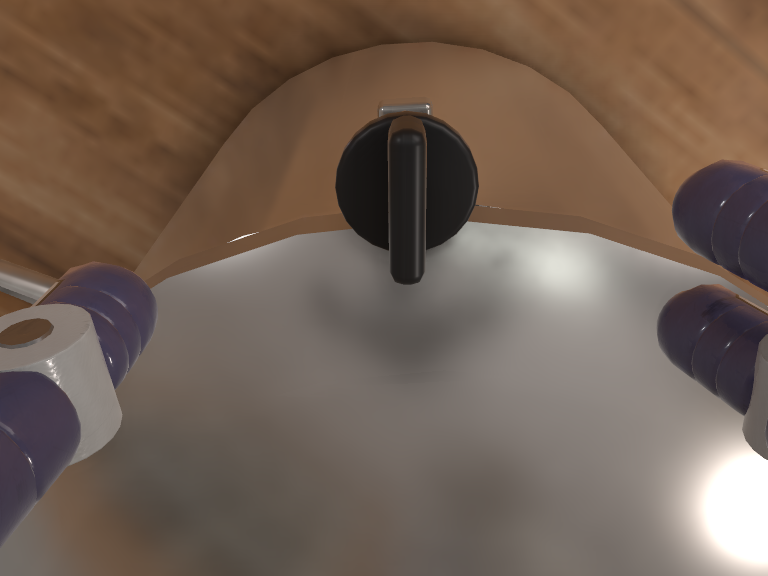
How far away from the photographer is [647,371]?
9.10 inches

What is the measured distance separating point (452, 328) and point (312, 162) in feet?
0.462

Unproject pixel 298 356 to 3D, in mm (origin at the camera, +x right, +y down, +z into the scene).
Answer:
(-27, 22, 230)

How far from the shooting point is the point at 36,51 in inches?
22.65

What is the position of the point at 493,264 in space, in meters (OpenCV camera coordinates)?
(0.035, -0.007, 0.228)

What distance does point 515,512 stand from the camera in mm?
243

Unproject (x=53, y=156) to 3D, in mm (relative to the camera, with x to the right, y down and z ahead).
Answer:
(-282, -112, 617)

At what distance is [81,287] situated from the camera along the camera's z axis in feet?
0.388

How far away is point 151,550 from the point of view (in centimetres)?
26.0

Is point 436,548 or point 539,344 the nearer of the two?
point 539,344

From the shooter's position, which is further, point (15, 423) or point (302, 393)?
point (302, 393)

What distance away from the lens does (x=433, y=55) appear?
0.510 meters

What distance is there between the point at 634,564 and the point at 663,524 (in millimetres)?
18

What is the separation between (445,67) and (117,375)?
0.405 m

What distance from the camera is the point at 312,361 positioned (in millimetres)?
229

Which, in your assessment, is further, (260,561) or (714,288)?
(260,561)

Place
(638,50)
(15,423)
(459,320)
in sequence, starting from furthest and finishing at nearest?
(638,50)
(459,320)
(15,423)

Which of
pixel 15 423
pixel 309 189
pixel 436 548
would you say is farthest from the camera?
pixel 309 189

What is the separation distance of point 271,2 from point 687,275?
42.7 cm

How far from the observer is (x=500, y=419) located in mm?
231

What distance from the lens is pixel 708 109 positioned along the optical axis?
0.587 metres

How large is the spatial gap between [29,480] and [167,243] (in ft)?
0.867

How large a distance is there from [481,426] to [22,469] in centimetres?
16.2
